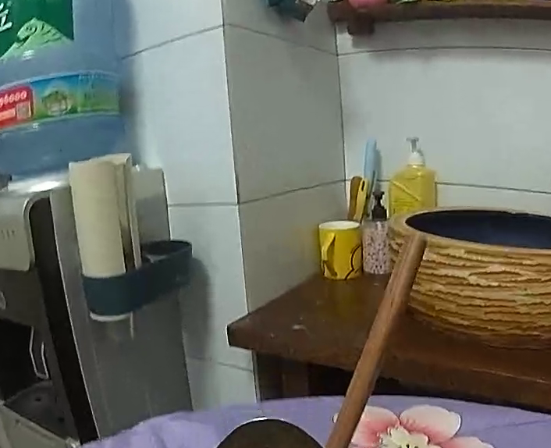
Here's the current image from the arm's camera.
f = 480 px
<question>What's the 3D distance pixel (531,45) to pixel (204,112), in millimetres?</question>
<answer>Roughly 651 mm</answer>
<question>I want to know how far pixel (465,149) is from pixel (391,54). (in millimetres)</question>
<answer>Roughly 261 mm</answer>
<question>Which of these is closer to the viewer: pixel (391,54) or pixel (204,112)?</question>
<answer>Pixel (204,112)</answer>
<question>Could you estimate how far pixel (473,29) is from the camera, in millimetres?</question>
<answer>Roughly 888 mm</answer>
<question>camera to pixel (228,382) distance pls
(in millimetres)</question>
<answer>Roughly 861 mm</answer>
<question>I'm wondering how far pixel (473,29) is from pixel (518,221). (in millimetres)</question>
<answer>Roughly 412 mm</answer>
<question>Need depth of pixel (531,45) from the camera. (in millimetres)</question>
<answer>Roughly 830 mm</answer>
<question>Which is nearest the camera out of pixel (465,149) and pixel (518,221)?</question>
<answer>Pixel (518,221)</answer>
